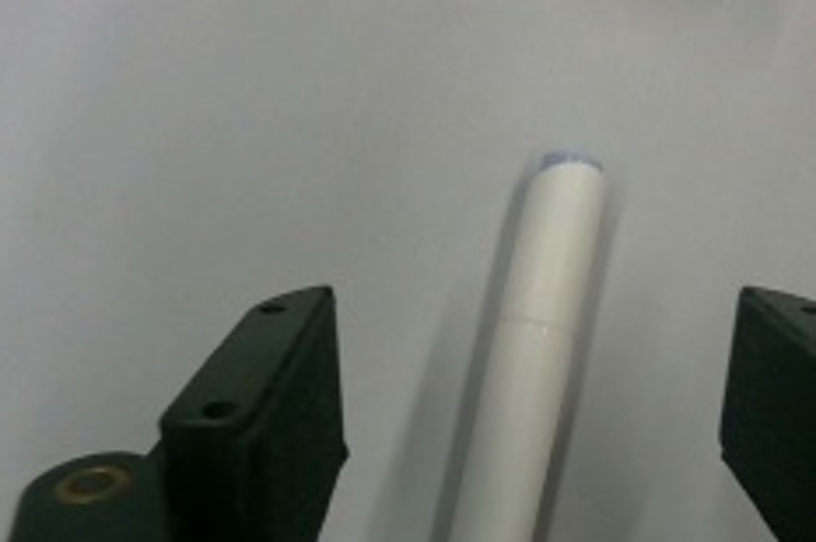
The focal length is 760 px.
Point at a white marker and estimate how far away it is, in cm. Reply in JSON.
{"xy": [527, 375], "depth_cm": 11.7}
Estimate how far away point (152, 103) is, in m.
0.131
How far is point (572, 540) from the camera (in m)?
0.126
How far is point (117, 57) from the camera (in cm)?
13.1
